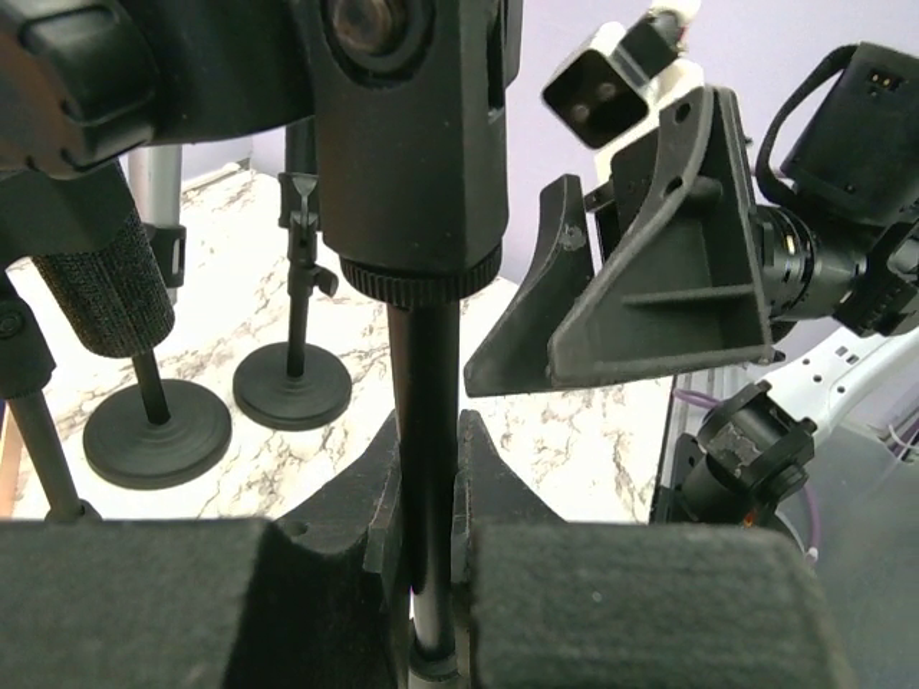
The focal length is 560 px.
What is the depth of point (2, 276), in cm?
18.1
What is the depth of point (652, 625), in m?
0.031
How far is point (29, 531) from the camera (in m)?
0.034
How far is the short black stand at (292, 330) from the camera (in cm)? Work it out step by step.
Actual size ≈ 22.5 cm
Edges: (292, 174), (292, 429)
Size in the image = 429 - 174 = 255 px
Depth = focal length · actual size / size in the image = 560 · 22.5 / 255 = 49.4 cm
